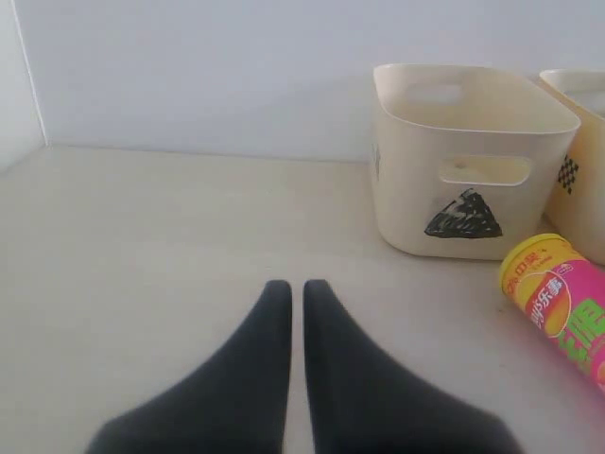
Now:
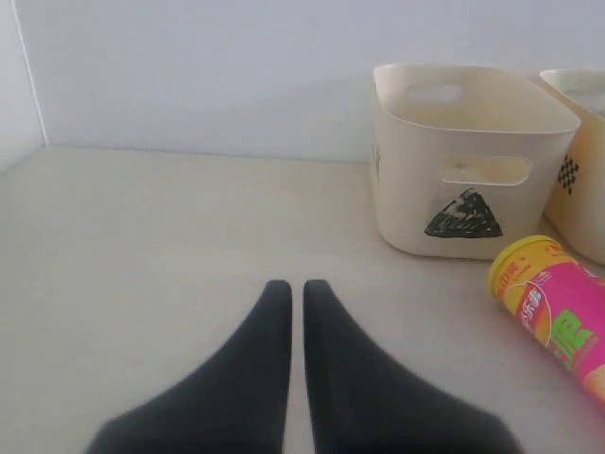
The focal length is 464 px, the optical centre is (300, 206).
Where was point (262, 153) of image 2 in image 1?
[262, 153]
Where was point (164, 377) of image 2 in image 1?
[165, 377]
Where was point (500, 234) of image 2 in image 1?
[500, 233]
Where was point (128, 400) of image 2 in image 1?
[128, 400]
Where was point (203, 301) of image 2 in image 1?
[203, 301]
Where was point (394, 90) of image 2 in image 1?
[394, 90]
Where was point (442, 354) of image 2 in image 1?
[443, 354]
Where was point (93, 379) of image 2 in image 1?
[93, 379]
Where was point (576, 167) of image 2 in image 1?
[576, 167]
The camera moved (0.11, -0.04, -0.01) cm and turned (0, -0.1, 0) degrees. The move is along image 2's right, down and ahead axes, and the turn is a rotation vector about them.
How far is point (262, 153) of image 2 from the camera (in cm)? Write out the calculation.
Same point in image 1: (262, 153)
Lens distortion: small
With the camera's turn undone = (262, 153) rotated by (0, 0.1, 0) degrees = (263, 153)
Disparity in x = 263 - 262 = 1 px, too small to triangulate
Depth by eye: about 70.3 cm
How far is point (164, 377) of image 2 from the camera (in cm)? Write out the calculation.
Same point in image 1: (165, 377)
Lens distortion: small
With the camera's turn undone = (165, 377) rotated by (0, 0.1, 0) degrees = (166, 377)
Disparity in x = 166 - 164 = 2 px, too small to triangulate
Depth by eye: about 34.8 cm
